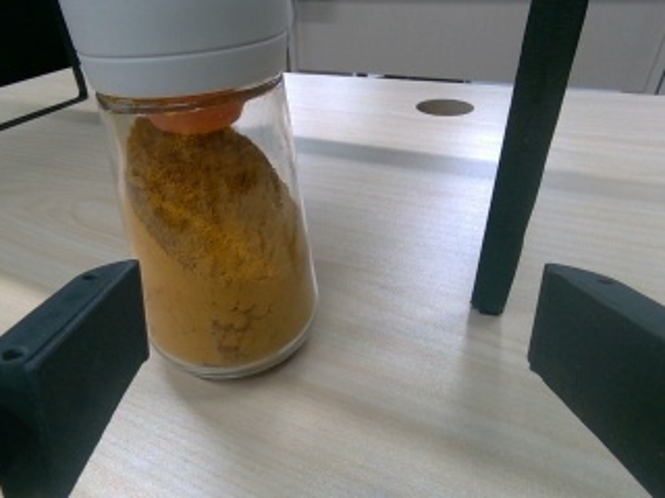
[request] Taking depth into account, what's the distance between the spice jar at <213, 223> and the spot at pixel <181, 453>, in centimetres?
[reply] 7.0 cm.
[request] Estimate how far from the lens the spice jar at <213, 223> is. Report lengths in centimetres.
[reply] 12.3 cm.
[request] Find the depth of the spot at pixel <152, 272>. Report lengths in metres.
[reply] 0.132 m.
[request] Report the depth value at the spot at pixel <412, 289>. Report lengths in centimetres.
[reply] 19.3 cm.
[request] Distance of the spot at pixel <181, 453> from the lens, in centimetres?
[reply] 13.1 cm.
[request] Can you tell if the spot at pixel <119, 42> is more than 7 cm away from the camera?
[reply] Yes.
